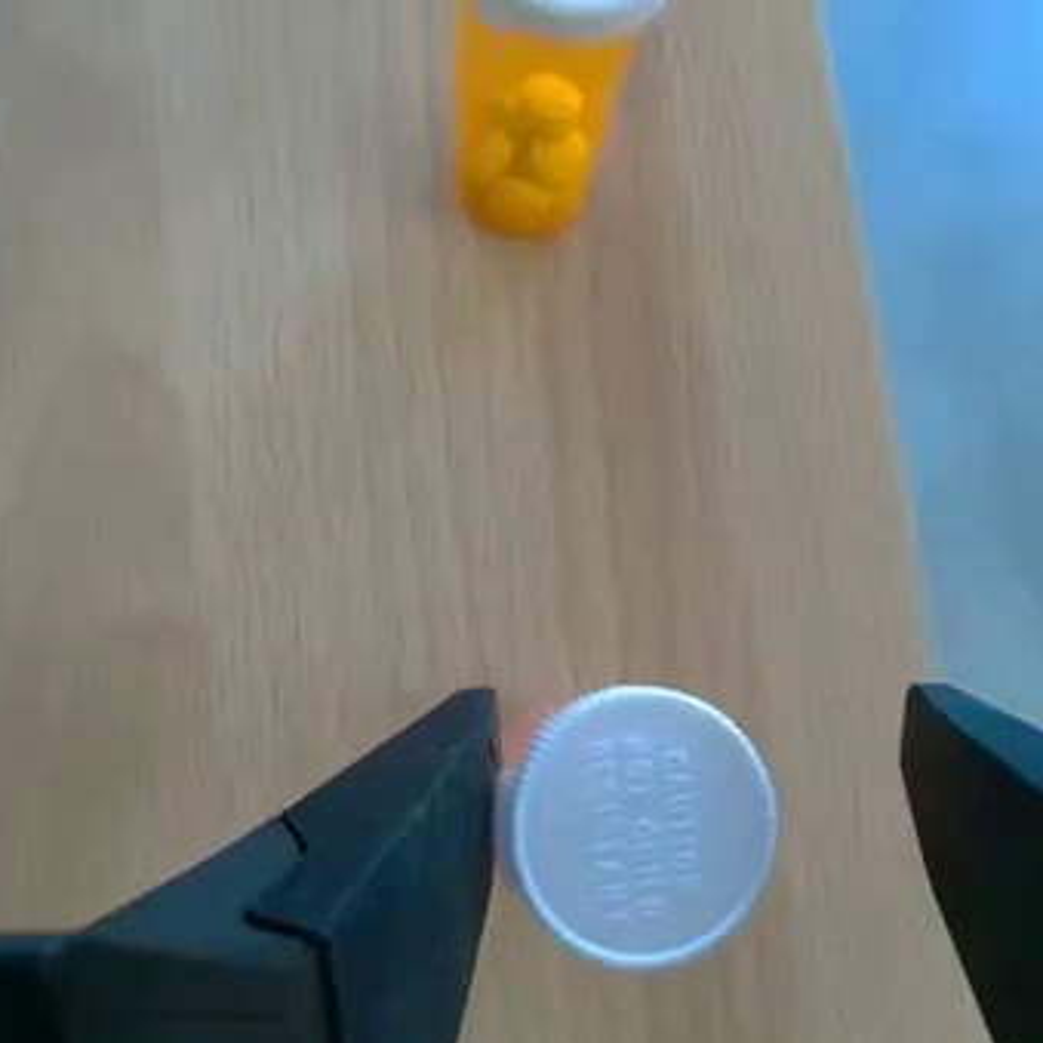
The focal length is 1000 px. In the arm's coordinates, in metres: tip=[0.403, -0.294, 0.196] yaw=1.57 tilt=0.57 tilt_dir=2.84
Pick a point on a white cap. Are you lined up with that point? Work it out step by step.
White cap: pixel (641, 816)
Going straight down, the gripper lands at: (719, 726)
Gap right in the picture ≈ -0.011 m
Gap up in the picture ≈ -0.009 m
Picture right, in the arm's axes = (cos(yaw), sin(yaw)) = (cos(1.57), sin(1.57)) = (0.001, 1.000)
Picture up, in the arm's axes = (-sin(yaw), cos(yaw)) = (-1.000, 0.001)
Move = gap right × picture right + gap up × picture up = -0.011 × (0.001, 1.000) + (-0.009) × (-1.000, 0.001) = (0.009, -0.011) m
Goal = tip + move = (0.403, -0.294) + (0.009, -0.011) = (0.412, -0.305) m
Length of the move = √(0.009² + (-0.011)²) = 0.014 m
Lined up (within 0.02 m)? 0.014 < 0.02, so yes
